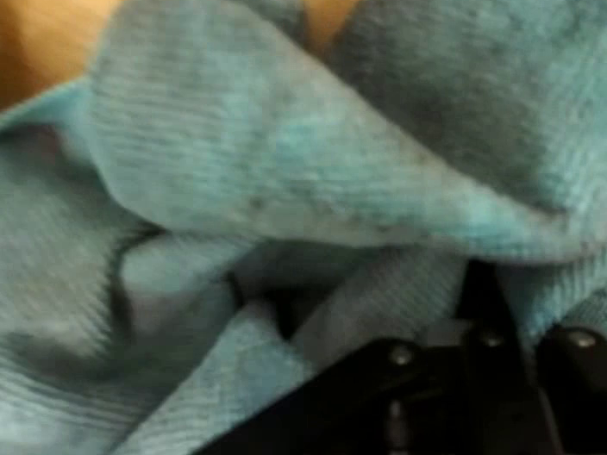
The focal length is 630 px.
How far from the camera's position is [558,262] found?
124 millimetres

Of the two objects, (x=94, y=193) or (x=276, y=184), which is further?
(x=94, y=193)

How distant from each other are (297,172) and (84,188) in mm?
70

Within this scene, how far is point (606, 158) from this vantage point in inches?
4.75

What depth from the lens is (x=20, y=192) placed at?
0.17 metres

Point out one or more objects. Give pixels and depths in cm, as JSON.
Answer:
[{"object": "blue towel", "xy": [318, 165], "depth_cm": 11.7}]

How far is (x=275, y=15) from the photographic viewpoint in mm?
141

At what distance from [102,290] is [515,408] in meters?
0.10

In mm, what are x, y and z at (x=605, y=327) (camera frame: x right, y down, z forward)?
(71, 24, 141)

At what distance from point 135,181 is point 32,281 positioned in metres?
0.05

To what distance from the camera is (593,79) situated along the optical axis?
125 mm

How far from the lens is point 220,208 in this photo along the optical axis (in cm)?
12.7

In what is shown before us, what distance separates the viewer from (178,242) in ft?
0.51

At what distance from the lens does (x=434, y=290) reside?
0.446 feet

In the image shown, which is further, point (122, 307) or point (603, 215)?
point (122, 307)

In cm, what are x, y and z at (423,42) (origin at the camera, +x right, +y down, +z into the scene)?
(2.6, -4.0, 13.7)
